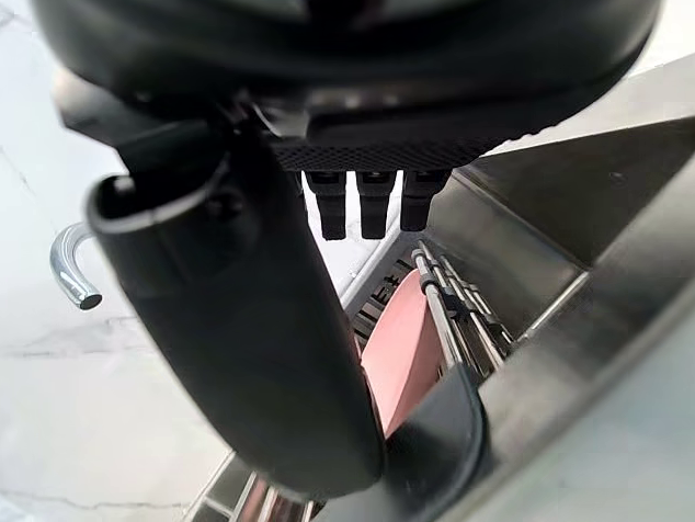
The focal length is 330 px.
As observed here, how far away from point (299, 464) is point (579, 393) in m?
0.056

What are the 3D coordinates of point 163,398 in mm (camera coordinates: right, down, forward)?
(-367, 276, 666)

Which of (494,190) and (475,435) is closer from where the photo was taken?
(475,435)

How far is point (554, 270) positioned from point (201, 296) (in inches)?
15.35

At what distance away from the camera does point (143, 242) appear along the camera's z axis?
0.043 metres

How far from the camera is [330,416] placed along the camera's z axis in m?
0.064

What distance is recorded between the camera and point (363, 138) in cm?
5.8

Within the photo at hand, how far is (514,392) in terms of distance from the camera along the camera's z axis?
7.0 cm

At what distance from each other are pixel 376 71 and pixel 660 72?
0.113 meters

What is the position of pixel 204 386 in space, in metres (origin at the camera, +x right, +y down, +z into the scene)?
(-0.023, 0.021, 0.055)

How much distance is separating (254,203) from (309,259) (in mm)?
13

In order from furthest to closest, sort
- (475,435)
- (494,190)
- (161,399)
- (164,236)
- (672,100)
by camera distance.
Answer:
(161,399), (494,190), (672,100), (475,435), (164,236)

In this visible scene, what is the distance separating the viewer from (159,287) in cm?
4.6

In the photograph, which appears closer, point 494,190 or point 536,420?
point 536,420

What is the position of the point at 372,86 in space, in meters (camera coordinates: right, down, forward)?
(0.003, -0.024, 0.046)

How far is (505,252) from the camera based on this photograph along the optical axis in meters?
0.359

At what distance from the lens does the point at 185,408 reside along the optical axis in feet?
2.180

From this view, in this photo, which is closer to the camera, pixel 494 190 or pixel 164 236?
pixel 164 236

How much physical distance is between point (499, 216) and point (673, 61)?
0.851 ft

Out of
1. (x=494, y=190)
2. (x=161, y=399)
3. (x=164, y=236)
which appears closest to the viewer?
(x=164, y=236)

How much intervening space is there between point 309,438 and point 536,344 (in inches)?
2.10

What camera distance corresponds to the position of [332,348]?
0.060m

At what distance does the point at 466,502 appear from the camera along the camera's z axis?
0.198ft
